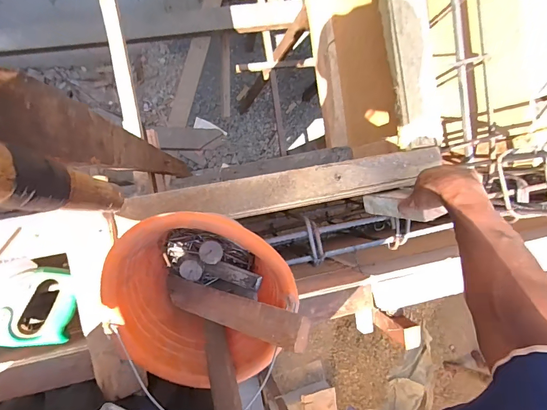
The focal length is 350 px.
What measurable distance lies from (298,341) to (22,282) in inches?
17.30

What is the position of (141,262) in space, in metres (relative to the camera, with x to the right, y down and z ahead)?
(-0.192, 0.083, 0.498)

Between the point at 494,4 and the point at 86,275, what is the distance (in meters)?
0.916

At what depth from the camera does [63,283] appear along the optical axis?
21.56 inches

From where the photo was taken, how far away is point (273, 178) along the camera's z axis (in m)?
0.612

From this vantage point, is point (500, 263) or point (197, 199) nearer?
point (500, 263)

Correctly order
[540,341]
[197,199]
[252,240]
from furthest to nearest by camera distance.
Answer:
[197,199] → [252,240] → [540,341]

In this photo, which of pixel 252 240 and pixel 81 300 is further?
pixel 81 300

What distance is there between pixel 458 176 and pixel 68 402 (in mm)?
621

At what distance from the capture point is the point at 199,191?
1.925 ft

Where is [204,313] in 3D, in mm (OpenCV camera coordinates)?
(-97, 153, 487)

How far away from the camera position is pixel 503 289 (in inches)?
13.60

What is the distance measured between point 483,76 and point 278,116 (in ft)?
5.096

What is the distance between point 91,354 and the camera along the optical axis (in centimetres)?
54.3

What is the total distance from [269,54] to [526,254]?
76.03 inches

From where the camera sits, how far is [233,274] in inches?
22.10

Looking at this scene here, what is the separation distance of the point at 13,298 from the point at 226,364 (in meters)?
0.341

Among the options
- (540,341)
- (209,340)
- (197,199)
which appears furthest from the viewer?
(197,199)

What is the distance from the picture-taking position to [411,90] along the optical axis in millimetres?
660

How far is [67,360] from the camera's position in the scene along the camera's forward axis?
1.768ft

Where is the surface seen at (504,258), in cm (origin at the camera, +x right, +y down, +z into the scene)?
(23.9, 5.6, 36.4)

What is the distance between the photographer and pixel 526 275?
0.341 m

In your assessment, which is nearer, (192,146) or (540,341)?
(540,341)
